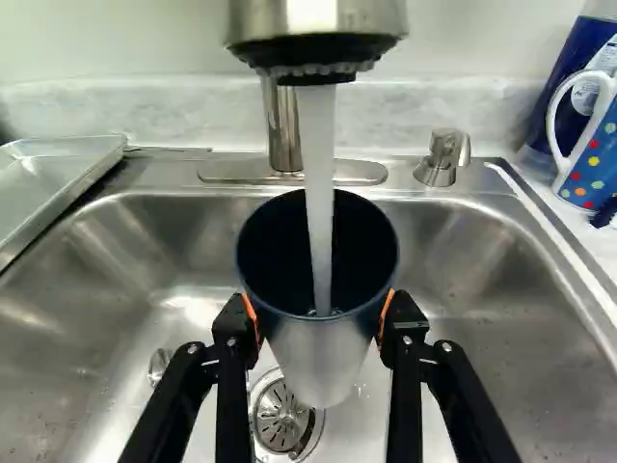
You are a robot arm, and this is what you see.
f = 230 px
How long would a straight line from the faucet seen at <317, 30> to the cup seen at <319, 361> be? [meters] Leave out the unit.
0.125
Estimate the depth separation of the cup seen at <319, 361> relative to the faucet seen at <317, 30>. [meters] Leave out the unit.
0.065
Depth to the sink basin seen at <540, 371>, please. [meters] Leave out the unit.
0.211
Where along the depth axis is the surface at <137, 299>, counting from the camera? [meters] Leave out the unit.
0.364
